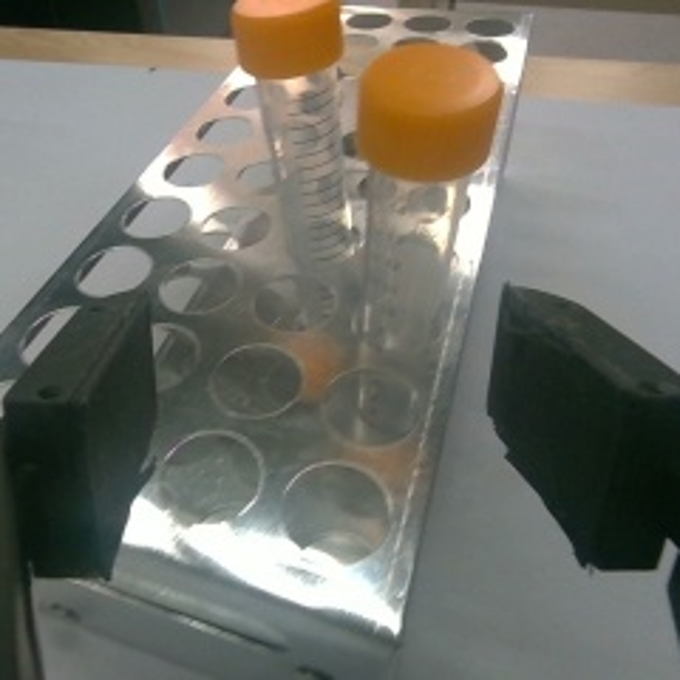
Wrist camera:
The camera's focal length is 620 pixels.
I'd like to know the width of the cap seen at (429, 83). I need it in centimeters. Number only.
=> 1.9
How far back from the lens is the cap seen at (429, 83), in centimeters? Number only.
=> 8.7
